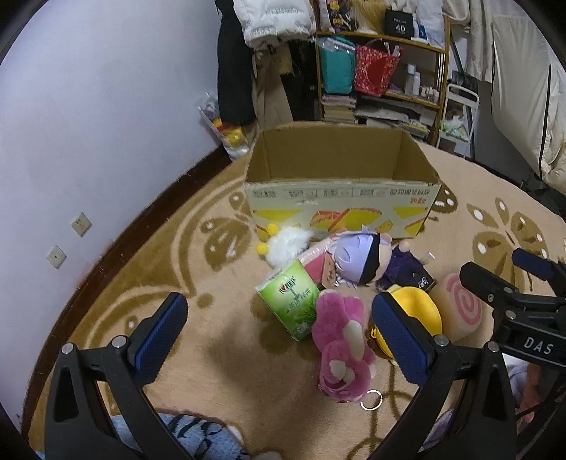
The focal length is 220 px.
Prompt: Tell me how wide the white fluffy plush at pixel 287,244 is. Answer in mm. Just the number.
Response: 37

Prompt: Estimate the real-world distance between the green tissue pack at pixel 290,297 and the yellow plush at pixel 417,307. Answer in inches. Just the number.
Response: 5.6

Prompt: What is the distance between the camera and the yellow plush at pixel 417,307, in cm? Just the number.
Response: 19.3

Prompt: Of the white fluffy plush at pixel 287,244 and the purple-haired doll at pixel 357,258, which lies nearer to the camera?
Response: purple-haired doll

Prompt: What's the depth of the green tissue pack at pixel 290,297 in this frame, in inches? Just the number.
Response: 8.2

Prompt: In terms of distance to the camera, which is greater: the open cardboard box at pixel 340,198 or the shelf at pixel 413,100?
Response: shelf

